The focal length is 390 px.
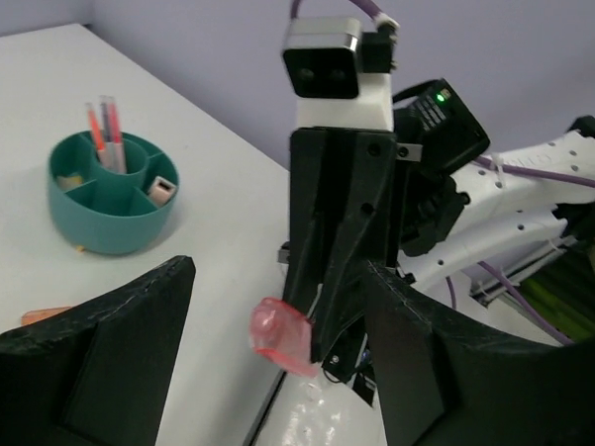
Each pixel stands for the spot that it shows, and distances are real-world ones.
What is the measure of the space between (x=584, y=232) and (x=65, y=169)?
2.065ft

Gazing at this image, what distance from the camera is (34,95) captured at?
1.985ft

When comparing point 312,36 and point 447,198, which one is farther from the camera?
point 447,198

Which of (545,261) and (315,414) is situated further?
(545,261)

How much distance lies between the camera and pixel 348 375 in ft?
1.73

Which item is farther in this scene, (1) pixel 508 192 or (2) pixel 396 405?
(1) pixel 508 192

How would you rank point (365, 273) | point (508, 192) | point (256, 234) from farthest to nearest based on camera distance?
point (256, 234) → point (508, 192) → point (365, 273)

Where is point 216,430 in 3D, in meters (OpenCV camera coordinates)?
(-0.089, 0.228, 0.420)

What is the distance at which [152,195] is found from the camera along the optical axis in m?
0.48

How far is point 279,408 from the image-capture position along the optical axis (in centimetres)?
46.6

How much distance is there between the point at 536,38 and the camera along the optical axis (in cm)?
55.6

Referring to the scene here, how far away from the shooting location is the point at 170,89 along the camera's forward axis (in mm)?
785

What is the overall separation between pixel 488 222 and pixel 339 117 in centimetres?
31.7

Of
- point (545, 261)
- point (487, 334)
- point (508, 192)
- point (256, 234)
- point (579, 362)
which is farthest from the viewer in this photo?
point (545, 261)

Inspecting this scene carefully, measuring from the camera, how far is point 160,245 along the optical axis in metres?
0.54

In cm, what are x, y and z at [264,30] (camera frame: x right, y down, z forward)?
(-5.9, -34.8, 69.7)

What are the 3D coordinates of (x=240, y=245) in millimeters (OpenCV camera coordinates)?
(-89, 35, 604)

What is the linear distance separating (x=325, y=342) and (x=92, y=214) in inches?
13.31

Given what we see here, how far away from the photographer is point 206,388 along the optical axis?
1.458 feet

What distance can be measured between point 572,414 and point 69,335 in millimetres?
80

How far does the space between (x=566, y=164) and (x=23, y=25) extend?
2.879ft

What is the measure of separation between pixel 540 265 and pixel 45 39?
1.00 meters

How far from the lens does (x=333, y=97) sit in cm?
23.2
